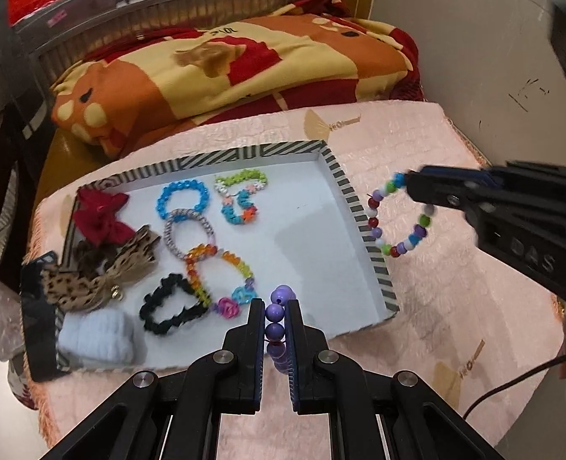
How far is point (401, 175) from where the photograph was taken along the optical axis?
147mm

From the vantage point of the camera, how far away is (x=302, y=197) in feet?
0.985

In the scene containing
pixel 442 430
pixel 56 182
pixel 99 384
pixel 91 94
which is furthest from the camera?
pixel 56 182

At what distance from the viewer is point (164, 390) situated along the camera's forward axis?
61mm

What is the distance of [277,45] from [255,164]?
0.201 m

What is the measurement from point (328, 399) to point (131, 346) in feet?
0.640

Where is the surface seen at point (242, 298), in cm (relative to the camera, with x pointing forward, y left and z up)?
(23.2, 3.7, -6.3)

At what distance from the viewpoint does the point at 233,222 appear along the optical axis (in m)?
0.271

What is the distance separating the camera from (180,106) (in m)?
0.296

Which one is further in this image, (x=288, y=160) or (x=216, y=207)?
(x=288, y=160)

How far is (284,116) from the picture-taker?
1.146 feet

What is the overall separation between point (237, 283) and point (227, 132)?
20.0cm

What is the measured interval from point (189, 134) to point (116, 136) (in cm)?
10.2

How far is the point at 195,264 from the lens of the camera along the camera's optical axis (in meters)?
0.241

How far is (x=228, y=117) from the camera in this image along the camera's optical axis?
0.338 meters

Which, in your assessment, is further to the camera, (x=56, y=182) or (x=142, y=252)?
(x=56, y=182)

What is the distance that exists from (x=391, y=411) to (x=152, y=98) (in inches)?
13.88

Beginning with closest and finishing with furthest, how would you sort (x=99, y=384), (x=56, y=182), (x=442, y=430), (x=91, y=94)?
(x=442, y=430), (x=99, y=384), (x=91, y=94), (x=56, y=182)

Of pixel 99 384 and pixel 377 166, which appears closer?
pixel 99 384

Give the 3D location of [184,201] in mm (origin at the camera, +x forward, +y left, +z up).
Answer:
(286, 115, 35)

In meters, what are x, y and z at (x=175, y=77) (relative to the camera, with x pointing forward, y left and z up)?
(0.266, 0.132, 0.195)

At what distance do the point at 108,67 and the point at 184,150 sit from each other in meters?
0.229

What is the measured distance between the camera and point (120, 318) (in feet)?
0.595
